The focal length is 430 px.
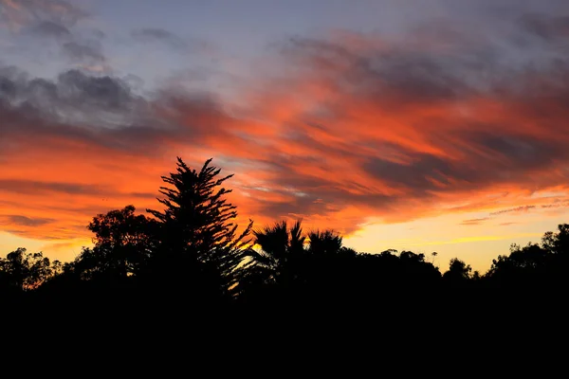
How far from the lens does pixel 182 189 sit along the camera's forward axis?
1983cm

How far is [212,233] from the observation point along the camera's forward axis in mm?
19266

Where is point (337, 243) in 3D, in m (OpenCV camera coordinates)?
(2.67, 2.72, 21.61)

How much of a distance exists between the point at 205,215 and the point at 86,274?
38.6m

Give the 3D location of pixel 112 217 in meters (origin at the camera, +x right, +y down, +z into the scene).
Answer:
(-20.18, 3.28, 49.97)

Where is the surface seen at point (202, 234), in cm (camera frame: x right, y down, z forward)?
(-371, 204, 1928)

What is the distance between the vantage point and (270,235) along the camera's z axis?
20.2 m

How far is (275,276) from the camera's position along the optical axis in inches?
766

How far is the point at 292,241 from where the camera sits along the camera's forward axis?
2067 cm

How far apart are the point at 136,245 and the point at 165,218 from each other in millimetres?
2447

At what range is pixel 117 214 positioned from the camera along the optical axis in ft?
164

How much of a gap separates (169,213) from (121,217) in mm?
33584

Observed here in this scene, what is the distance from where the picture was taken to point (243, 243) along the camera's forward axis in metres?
19.4

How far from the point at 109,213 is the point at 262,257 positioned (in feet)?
117

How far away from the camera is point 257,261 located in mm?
19938

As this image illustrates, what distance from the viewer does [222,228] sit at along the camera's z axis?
19359mm
